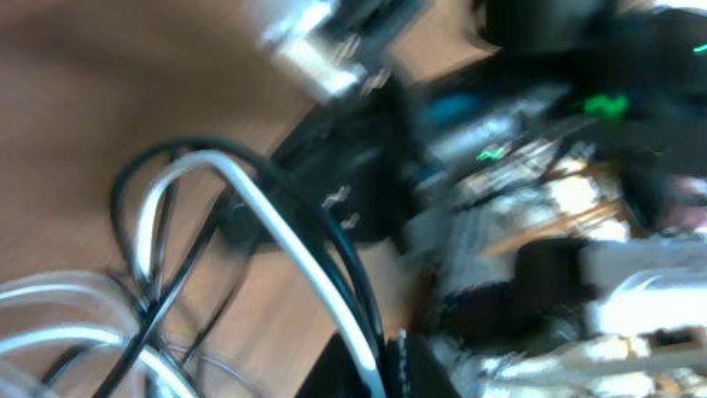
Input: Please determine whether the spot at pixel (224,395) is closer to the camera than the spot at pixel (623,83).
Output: No
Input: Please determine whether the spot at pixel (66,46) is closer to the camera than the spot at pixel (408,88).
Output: No
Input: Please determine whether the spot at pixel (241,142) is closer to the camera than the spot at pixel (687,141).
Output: No
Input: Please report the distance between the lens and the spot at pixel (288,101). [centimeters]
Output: 44.2
